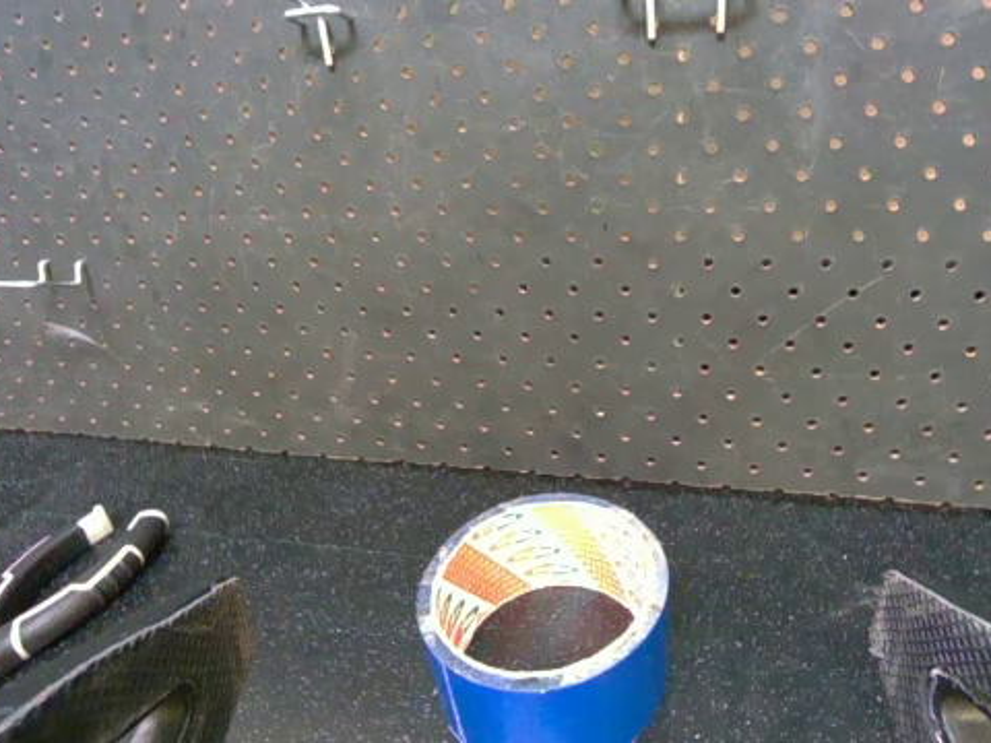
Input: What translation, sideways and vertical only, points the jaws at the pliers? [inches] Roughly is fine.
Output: left 9, then down 6
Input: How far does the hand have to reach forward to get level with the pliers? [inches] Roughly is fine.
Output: 5
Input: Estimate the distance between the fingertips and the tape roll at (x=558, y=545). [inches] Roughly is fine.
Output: 7
